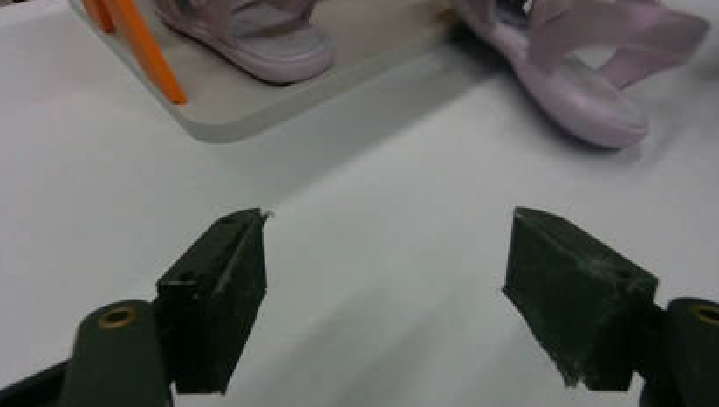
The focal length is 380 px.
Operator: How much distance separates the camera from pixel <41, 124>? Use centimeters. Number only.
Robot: 20
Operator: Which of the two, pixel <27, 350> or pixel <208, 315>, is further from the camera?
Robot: pixel <27, 350>
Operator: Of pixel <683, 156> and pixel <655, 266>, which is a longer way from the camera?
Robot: pixel <683, 156>
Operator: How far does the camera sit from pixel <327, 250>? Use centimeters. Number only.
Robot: 15
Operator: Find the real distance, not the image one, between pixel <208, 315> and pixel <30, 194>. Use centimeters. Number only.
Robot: 16
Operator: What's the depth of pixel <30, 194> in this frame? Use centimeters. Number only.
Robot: 16
